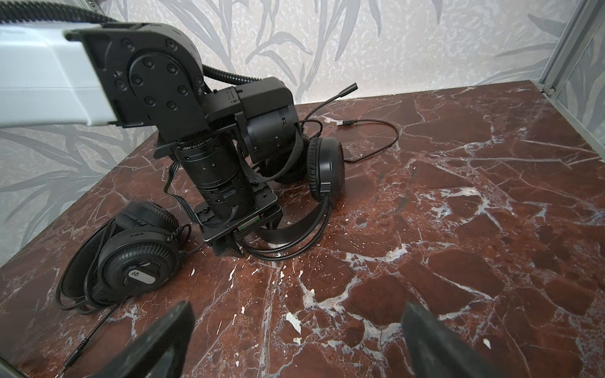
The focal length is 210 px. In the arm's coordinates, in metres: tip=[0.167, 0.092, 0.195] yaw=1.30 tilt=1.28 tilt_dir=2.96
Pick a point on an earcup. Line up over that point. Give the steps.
Earcup: pixel (314, 145)
Where the gripper would land: (339, 376)
Offset right in the picture ≈ 0.010 m (measured parallel to the ground, though from here the point appears left of the landing spot)
Offset up in the picture ≈ 0.255 m
Picture right, in the arm's axes = (cos(yaw), sin(yaw)) = (cos(1.30), sin(1.30)) = (0.267, 0.964)
Picture up, in the arm's axes = (-sin(yaw), cos(yaw)) = (-0.964, 0.267)
Move = offset right × picture right + offset up × picture up = 0.010 × (0.267, 0.964) + 0.255 × (-0.964, 0.267) = (-0.243, 0.078) m
Goal = tip + move = (0.167, 0.092) + (-0.243, 0.078) = (-0.076, 0.170) m
Length of the move = √((-0.243)² + 0.078²) = 0.255 m
Lined up to begin with (within 0.02 m)? 0.255 ≥ 0.02, so no
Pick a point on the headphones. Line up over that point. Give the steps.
Headphones: pixel (127, 260)
Where the gripper would land: (339, 376)
Offset right in the picture ≈ -0.261 m
Offset up in the picture ≈ 0.114 m
Picture right, in the arm's axes = (cos(yaw), sin(yaw)) = (cos(1.30), sin(1.30)) = (0.267, 0.964)
Picture up, in the arm's axes = (-sin(yaw), cos(yaw)) = (-0.964, 0.267)
Move = offset right × picture right + offset up × picture up = -0.261 × (0.267, 0.964) + 0.114 × (-0.964, 0.267) = (-0.180, -0.221) m
Goal = tip + move = (0.167, 0.092) + (-0.180, -0.221) = (-0.013, -0.129) m
Length of the move = √((-0.180)² + (-0.221)²) = 0.285 m
Lined up to begin with (within 0.02 m)? 0.285 ≥ 0.02, so no
